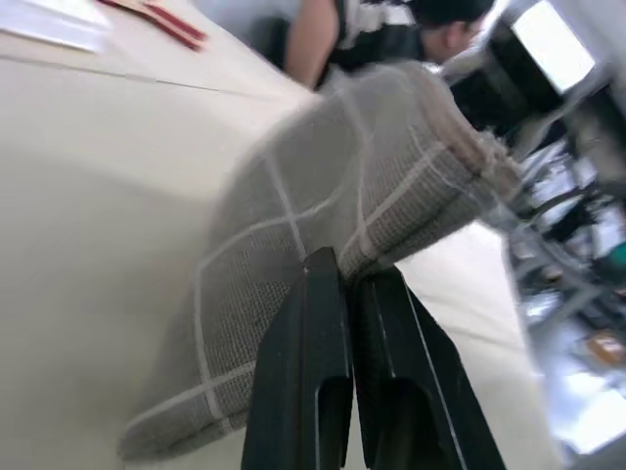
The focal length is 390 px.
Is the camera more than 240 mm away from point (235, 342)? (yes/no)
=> No
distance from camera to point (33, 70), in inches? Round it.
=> 9 in
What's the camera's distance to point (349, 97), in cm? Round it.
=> 13 cm
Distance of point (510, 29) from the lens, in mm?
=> 165 mm
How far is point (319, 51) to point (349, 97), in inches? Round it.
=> 34 in
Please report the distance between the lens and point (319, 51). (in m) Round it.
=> 0.91 m
